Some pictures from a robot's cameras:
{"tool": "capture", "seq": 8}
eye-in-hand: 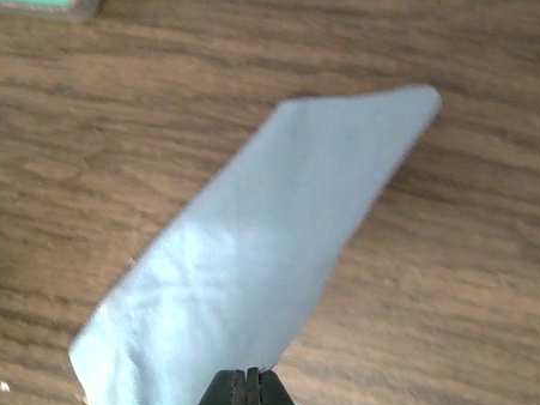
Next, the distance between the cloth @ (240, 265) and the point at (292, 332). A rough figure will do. About 3 cm, straight-line.
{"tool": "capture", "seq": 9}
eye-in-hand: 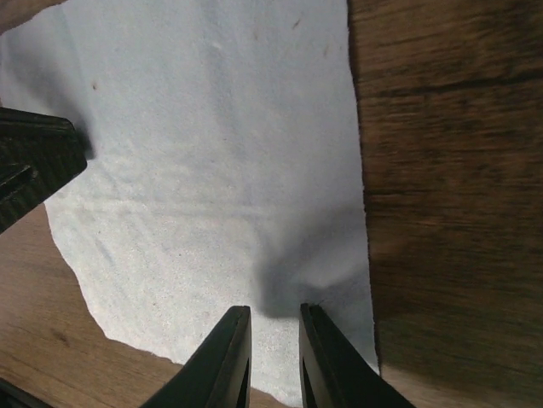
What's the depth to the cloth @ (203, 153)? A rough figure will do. The camera is 9 cm from the cloth @ (203, 153).
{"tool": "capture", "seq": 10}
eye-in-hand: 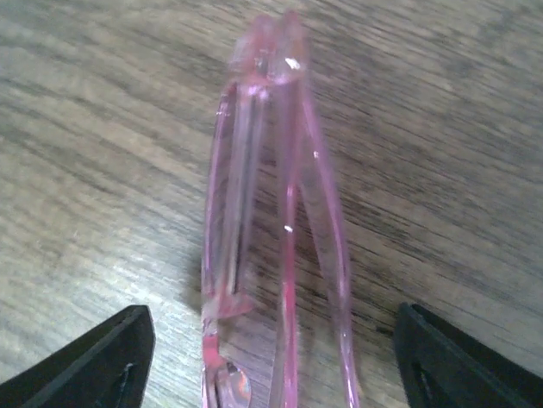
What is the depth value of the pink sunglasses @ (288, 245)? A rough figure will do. Depth: 10 cm.
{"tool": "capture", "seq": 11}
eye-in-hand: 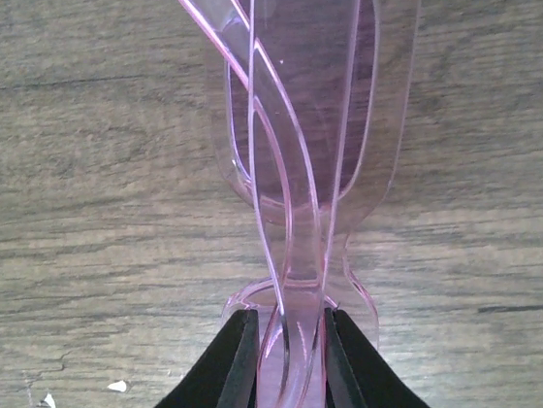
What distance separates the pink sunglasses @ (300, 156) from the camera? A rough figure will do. That's 13 cm.
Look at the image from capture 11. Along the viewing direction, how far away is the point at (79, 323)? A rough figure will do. Roughly 17 cm from the viewpoint.
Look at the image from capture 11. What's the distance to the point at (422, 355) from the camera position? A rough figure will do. That's 14 cm.
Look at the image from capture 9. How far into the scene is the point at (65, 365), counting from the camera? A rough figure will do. I'd estimate 21 cm.
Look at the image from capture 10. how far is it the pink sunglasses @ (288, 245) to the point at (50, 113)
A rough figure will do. About 9 cm.
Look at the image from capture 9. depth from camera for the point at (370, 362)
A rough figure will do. I'd estimate 9 cm.
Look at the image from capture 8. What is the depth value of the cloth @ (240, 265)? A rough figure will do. Depth: 16 cm.
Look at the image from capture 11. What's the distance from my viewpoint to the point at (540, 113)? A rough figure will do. It's 12 cm away.
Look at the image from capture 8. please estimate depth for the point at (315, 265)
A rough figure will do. Its depth is about 16 cm.
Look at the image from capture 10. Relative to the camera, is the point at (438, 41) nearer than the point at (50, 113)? Yep
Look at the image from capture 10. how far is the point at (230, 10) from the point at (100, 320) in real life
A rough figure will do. roughly 11 cm
